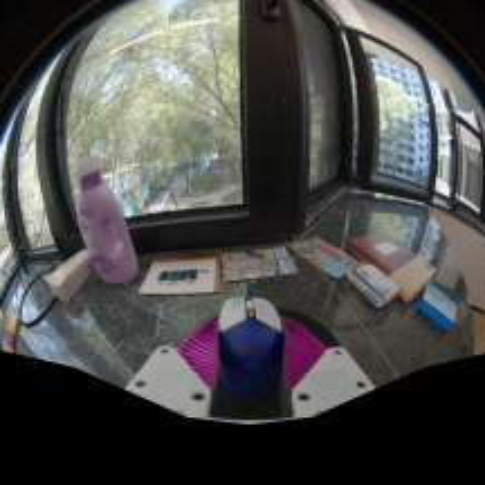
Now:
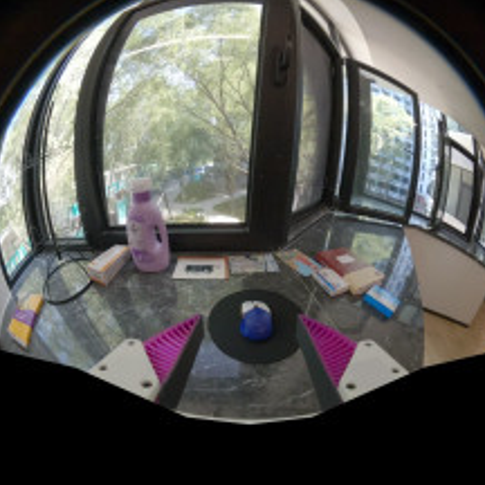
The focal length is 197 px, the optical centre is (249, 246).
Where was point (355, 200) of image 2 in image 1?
[375, 177]
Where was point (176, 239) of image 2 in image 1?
[150, 234]
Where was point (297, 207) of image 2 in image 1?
[312, 185]
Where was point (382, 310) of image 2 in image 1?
[441, 322]
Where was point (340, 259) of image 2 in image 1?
[380, 249]
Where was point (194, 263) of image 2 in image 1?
[172, 269]
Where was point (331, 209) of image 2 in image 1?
[349, 187]
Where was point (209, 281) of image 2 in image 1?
[190, 297]
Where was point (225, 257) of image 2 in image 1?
[217, 255]
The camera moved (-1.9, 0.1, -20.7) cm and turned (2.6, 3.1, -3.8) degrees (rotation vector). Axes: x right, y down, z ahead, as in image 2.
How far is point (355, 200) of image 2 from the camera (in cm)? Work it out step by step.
In image 1: (375, 177)
Lens distortion: too large to triangulate
Estimated depth ≈ 115.4 cm
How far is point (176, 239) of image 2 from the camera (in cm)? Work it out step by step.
In image 1: (150, 234)
Lens distortion: too large to triangulate
Estimated depth ≈ 62.0 cm
